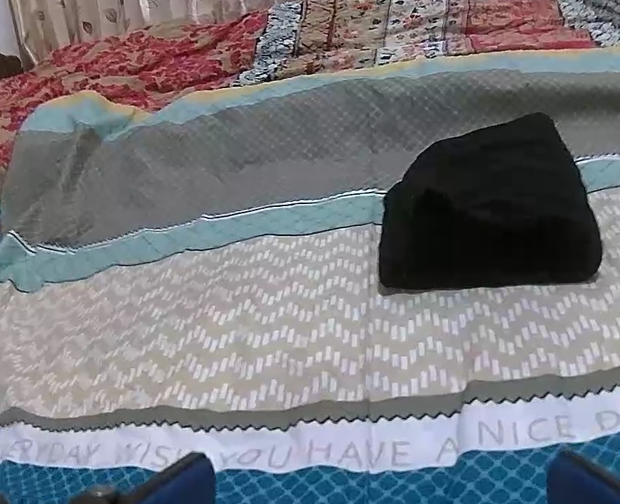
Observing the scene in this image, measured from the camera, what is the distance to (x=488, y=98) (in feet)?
2.321

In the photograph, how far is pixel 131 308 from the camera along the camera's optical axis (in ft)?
1.805

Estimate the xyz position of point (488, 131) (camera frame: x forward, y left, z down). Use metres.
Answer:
(0.540, -0.187, -0.135)

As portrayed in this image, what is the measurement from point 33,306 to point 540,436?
2.055ft

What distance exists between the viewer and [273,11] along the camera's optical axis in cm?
115.2

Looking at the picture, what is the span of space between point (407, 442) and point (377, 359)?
8.5 centimetres

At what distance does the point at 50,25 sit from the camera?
1381 mm

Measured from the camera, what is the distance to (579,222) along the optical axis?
1.258ft

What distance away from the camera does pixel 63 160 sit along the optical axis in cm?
83.1

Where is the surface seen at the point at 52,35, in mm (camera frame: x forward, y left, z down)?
(1397, 804, -686)

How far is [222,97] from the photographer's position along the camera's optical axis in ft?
2.875

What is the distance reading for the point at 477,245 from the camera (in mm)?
416

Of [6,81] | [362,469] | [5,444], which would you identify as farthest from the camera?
[6,81]

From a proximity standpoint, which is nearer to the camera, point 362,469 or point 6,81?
point 362,469

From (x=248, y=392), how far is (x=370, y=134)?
0.473 metres

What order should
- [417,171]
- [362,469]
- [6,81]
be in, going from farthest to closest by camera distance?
[6,81], [417,171], [362,469]

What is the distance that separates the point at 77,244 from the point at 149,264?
0.693ft

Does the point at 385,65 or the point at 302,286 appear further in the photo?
the point at 385,65

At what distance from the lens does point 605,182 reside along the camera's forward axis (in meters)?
0.525

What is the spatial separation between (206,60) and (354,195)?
633 millimetres

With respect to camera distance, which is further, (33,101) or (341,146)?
(33,101)

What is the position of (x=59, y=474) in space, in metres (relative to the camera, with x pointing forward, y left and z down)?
(0.344, 0.196, 0.158)

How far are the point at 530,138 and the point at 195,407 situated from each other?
407 mm
